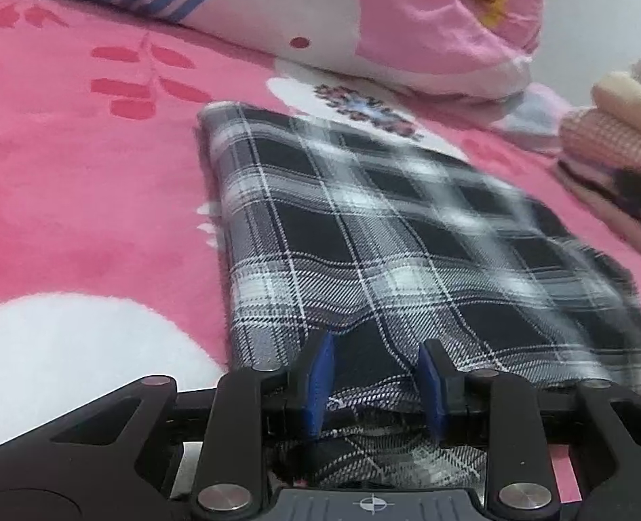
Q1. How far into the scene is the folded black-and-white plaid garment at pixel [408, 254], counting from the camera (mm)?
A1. 213 mm.

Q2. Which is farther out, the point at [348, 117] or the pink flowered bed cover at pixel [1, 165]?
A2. The point at [348, 117].

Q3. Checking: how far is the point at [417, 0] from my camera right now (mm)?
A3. 536 mm.

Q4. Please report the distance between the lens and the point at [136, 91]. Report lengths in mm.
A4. 336 mm.

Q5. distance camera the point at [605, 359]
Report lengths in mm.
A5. 179 mm.

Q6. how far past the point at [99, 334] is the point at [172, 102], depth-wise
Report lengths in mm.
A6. 198 mm.

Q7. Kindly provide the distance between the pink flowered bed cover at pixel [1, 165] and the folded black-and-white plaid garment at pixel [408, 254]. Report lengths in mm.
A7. 186 mm.

